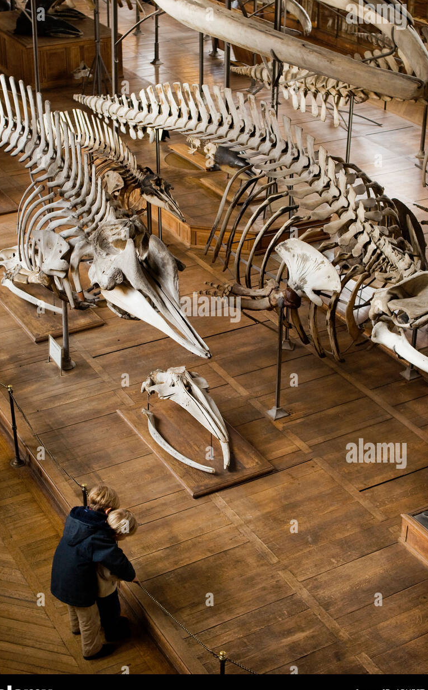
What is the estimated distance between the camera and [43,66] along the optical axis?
14628 millimetres

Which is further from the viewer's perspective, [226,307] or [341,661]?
[226,307]

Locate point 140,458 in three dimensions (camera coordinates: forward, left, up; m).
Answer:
(7.02, 0.57, -0.88)

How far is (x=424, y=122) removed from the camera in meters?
11.2

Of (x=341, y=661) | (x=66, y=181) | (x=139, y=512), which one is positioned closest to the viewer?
(x=341, y=661)

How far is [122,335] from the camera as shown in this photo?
339 inches

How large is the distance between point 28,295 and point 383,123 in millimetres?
6945

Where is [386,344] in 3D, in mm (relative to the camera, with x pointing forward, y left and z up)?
(5978, -1140, 6)

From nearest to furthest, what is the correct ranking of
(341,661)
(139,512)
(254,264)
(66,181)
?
1. (341,661)
2. (139,512)
3. (66,181)
4. (254,264)

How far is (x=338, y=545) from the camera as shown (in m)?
6.24

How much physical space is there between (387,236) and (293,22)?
11.3m

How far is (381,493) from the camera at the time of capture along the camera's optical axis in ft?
21.9

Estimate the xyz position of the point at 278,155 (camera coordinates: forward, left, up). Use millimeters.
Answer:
(7195, -516, 1509)

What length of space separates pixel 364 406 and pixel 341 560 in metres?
1.79

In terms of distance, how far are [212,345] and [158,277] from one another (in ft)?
6.95

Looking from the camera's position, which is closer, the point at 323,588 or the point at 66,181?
the point at 323,588

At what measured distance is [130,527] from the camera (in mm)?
5281

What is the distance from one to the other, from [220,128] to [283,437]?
8.76 ft

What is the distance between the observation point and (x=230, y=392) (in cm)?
778

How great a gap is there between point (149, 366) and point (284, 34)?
121 inches

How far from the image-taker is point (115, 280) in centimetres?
635
